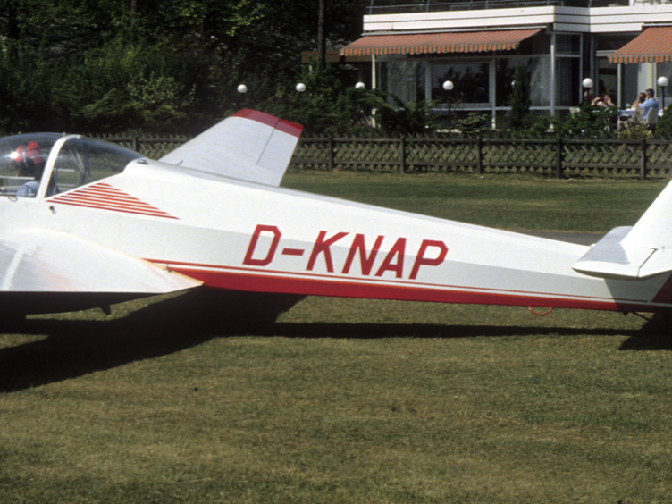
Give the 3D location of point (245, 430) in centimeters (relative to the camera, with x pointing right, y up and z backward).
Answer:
(-60, -117, -690)

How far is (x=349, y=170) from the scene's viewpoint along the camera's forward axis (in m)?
30.0

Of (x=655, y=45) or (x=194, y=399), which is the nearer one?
(x=194, y=399)

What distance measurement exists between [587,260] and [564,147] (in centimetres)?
1973

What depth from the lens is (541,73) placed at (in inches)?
1674

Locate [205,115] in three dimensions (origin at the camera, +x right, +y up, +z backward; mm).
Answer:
(-4643, 4832, -36900)

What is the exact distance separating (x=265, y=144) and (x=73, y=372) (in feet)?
19.5

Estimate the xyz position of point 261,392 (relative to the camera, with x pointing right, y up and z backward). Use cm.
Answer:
(-56, -105, -788)

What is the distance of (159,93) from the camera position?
34.1 metres

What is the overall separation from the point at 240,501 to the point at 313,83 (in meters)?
32.5

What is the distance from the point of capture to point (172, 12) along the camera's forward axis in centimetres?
4953

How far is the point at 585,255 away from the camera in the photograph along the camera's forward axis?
345 inches

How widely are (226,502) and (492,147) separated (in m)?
23.9

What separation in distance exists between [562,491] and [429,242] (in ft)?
11.8

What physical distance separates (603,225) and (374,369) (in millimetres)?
9989

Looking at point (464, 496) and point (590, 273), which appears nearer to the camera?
point (464, 496)

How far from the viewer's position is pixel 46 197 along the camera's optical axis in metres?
9.78

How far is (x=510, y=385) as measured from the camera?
8049 millimetres

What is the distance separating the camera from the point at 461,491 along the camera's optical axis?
5792 millimetres

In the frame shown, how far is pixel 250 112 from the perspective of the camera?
14.7 meters

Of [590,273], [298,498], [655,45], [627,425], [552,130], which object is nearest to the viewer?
[298,498]

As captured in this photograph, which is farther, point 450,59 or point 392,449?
point 450,59

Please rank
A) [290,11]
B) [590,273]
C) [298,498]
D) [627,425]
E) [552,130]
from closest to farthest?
[298,498] < [627,425] < [590,273] < [552,130] < [290,11]
